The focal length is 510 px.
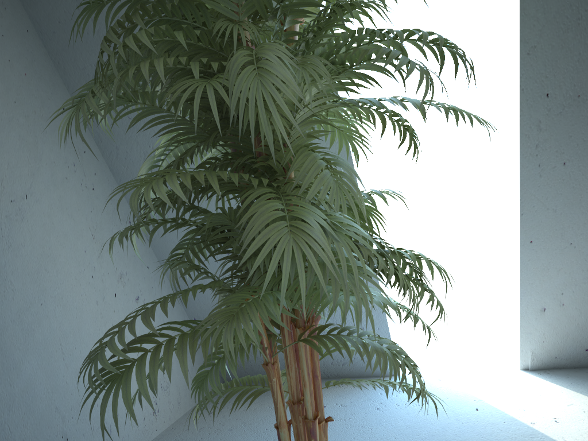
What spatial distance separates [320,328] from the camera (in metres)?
1.16

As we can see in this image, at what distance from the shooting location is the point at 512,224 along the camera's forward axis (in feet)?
8.04

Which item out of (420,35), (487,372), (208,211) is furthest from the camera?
(487,372)

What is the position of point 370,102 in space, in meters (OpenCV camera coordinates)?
(0.19, -0.29, 1.26)

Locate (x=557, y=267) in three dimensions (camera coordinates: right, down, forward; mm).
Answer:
(1221, 217, 2362)

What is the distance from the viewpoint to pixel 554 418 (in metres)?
2.14

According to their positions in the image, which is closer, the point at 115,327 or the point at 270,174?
the point at 115,327

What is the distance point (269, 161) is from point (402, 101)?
366mm

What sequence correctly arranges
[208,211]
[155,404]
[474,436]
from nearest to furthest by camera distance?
[208,211], [474,436], [155,404]

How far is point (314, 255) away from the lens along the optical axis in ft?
2.60

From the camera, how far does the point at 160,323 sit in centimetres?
264

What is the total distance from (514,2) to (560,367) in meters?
1.97

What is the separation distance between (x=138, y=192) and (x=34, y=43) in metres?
1.54

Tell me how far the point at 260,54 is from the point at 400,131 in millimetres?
618

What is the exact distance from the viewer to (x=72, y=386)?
77.5 inches

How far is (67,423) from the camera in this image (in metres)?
1.92

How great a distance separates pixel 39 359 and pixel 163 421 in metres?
0.93

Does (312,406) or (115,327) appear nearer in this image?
(115,327)

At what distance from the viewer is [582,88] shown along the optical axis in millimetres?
1859

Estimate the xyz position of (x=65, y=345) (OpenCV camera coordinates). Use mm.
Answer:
(-880, 481, 1959)

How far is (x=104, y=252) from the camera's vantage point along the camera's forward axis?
226 cm

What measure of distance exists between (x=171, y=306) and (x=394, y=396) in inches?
50.1

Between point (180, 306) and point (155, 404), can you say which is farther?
point (180, 306)
